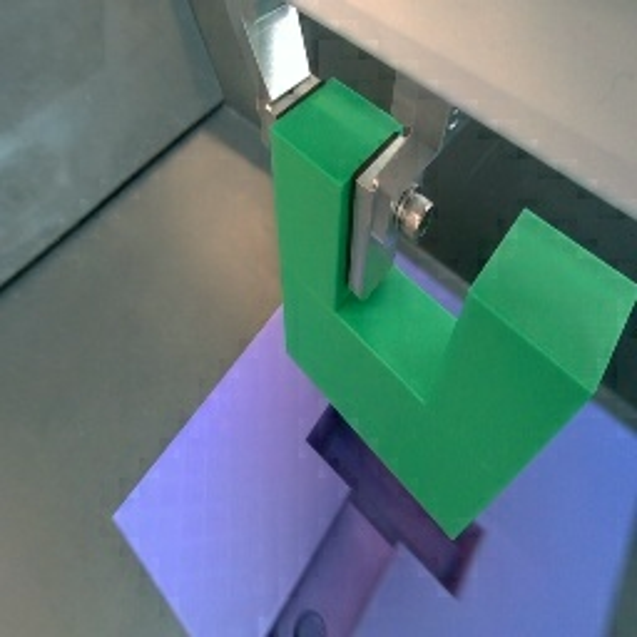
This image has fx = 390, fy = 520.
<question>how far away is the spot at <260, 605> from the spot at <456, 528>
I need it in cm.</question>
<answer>10.7 centimeters</answer>
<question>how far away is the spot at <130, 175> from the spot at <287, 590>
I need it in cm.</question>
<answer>35.0 centimeters</answer>
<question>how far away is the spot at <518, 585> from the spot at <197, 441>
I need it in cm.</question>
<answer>19.0 centimeters</answer>
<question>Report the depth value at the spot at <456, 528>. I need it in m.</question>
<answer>0.163 meters</answer>
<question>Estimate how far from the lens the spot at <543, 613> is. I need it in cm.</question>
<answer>19.9 centimeters</answer>
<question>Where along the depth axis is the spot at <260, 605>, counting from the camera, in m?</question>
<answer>0.202 meters</answer>
